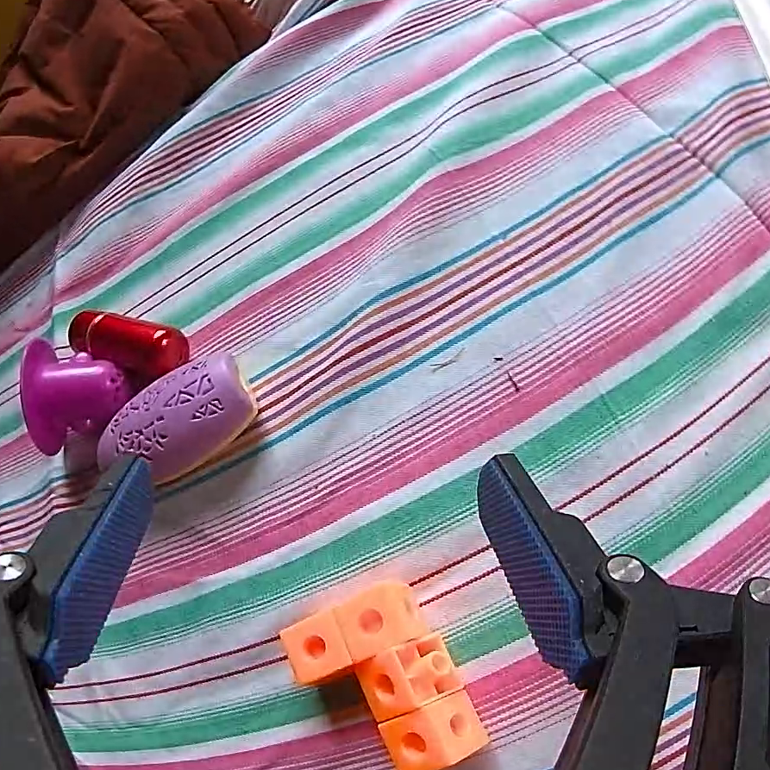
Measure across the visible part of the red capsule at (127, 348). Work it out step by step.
Actual size ≈ 2.5 cm
Edge pixels: (122, 372), (134, 318)
Size in the image = √((134 − 122)² + (372 − 318)²) = 55 px
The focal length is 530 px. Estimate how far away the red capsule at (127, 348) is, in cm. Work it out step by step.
Depth = focal length × actual size ÷ size in the image = 530 × 2.5 ÷ 55 = 24.1 cm
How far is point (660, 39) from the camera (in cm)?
20.8
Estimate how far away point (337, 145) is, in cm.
26.3
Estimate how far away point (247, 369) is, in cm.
21.9
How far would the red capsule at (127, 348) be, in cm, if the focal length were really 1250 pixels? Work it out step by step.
Depth = focal length × actual size ÷ size in the image = 1250 × 2.5 ÷ 55 = 56.8 cm
